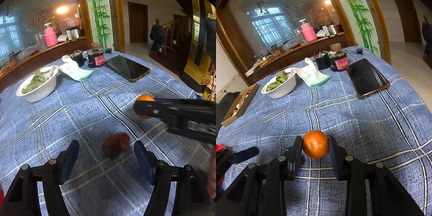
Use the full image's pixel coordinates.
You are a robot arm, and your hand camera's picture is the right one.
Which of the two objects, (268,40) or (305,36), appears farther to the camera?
(268,40)

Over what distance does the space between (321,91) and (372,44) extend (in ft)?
2.391

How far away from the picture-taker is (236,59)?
95.3 centimetres

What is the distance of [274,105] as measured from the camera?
30.3 cm

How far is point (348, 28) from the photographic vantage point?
50.7 cm

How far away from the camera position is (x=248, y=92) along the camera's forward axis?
52.7 centimetres

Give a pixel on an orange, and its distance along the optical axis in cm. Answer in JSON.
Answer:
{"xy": [315, 144], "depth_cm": 10.6}

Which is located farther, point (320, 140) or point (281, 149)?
point (281, 149)

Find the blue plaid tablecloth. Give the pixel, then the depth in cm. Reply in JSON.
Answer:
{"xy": [349, 116], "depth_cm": 18.2}

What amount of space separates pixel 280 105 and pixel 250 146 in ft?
0.509

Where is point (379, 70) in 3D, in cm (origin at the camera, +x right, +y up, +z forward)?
(14.2, 9.4, 21.6)

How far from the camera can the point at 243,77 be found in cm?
111.8

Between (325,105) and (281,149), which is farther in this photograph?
(325,105)

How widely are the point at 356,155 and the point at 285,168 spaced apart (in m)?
0.099

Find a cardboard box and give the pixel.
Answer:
(239,104)

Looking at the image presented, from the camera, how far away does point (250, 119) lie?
313 millimetres

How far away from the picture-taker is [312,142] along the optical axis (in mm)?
107

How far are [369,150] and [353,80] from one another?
0.174m

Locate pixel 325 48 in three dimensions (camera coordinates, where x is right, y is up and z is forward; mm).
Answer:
(18, 421, 632)

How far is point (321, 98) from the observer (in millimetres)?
246
